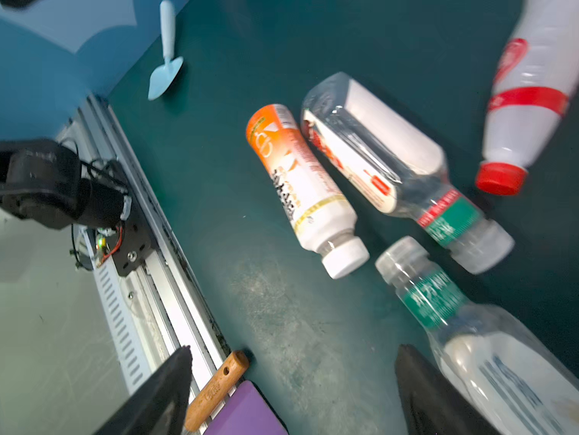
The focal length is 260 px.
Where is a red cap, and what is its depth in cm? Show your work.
Pixel: (500, 178)
Endpoints: (497, 194), (504, 163)
Apparent size = √((504 − 497)² + (194 − 163)²) = 32 px
True size ≈ 2.5 cm
Depth = focal length × true size / apparent size = 260 × 2.5 / 32 = 20.3 cm
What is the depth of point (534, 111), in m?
0.201
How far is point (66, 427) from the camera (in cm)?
34.3
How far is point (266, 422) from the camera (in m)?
0.247
